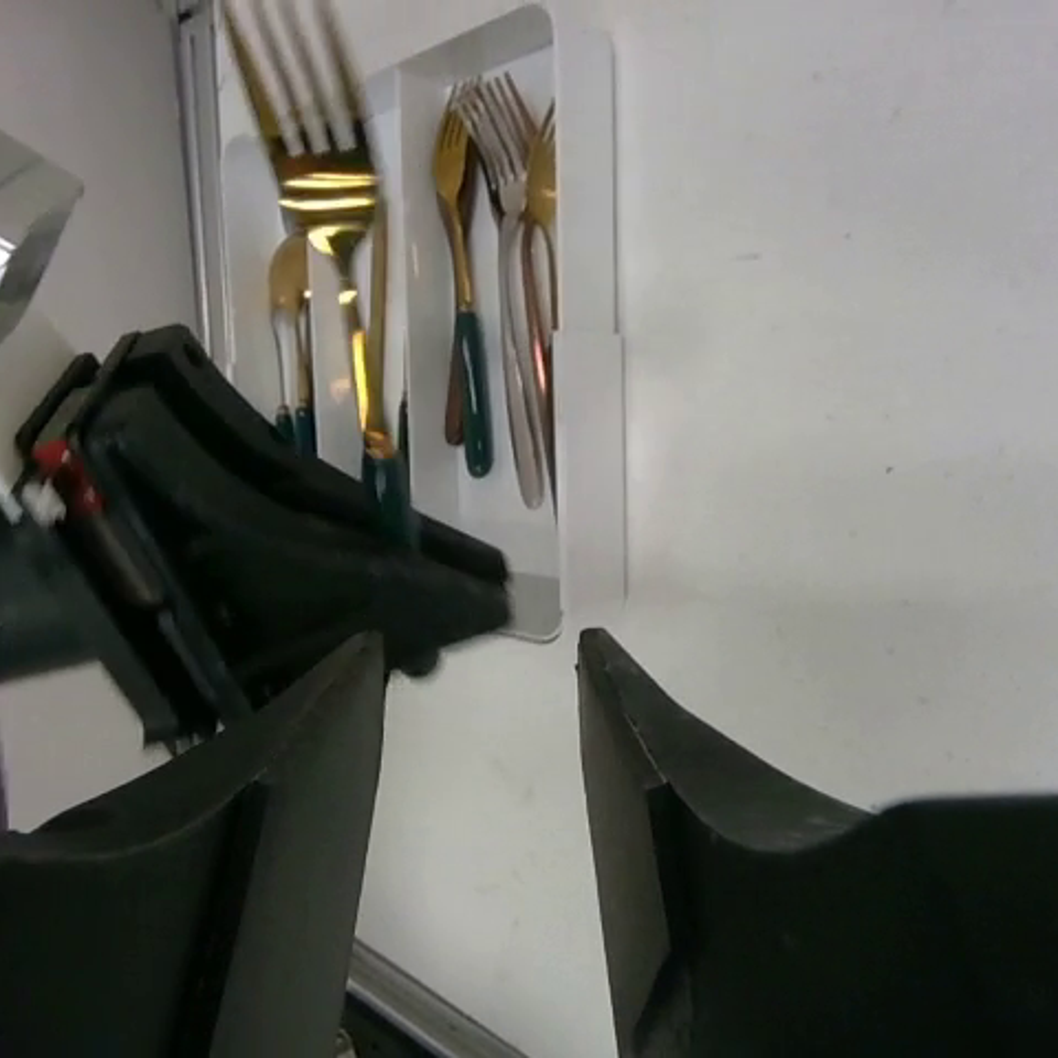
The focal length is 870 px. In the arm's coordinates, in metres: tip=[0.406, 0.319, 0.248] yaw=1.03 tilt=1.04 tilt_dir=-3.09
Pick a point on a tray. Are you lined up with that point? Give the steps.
Tray: at (563, 549)
Where the gripper would land if it went straight down: (927, 549)
Gap right in the image ≈ -0.132 m
Gap up in the image ≈ -0.004 m
Image right, in the arm's axes = (cos(yaw), sin(yaw)) = (cos(1.03), sin(1.03)) = (0.515, 0.857)
Image up, in the arm's axes = (-sin(yaw), cos(yaw)) = (-0.857, 0.515)
Move = gap right × image right + gap up × image up = -0.132 × (0.515, 0.857) + (-0.004) × (-0.857, 0.515) = (-0.065, -0.115) m
Target = tip + move = (0.406, 0.319) + (-0.065, -0.115) = (0.341, 0.204) m
Distance to move = √((-0.065)² + (-0.115)²) = 0.132 m
Lined up (within 0.02 m)? 0.132 ≥ 0.02, so no
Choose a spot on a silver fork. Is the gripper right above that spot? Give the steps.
Silver fork: at (499, 126)
Where the gripper would land if it went straight down: (927, 549)
Gap right in the image ≈ -0.182 m
Gap up in the image ≈ 0.187 m
Image right, in the arm's axes = (cos(yaw), sin(yaw)) = (cos(1.03), sin(1.03)) = (0.515, 0.857)
Image up, in the arm's axes = (-sin(yaw), cos(yaw)) = (-0.857, 0.515)
Move = gap right × image right + gap up × image up = -0.182 × (0.515, 0.857) + 0.187 × (-0.857, 0.515) = (-0.254, -0.060) m
Target = tip + move = (0.406, 0.319) + (-0.254, -0.060) = (0.152, 0.259) m
Distance to move = √((-0.254)² + (-0.060)²) = 0.261 m
Lined up (within 0.02 m)? 0.261 ≥ 0.02, so no
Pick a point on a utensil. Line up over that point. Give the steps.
Utensil: at (455, 177)
Where the gripper would land if it went straight down: (927, 549)
Gap right in the image ≈ -0.207 m
Gap up in the image ≈ 0.168 m
Image right, in the arm's axes = (cos(yaw), sin(yaw)) = (cos(1.03), sin(1.03)) = (0.515, 0.857)
Image up, in the arm's axes = (-sin(yaw), cos(yaw)) = (-0.857, 0.515)
Move = gap right × image right + gap up × image up = -0.207 × (0.515, 0.857) + 0.168 × (-0.857, 0.515) = (-0.251, -0.091) m
Target = tip + move = (0.406, 0.319) + (-0.251, -0.091) = (0.155, 0.228) m
Distance to move = √((-0.251)² + (-0.091)²) = 0.267 m
Lined up to begin with (within 0.02 m)? 0.267 ≥ 0.02, so no
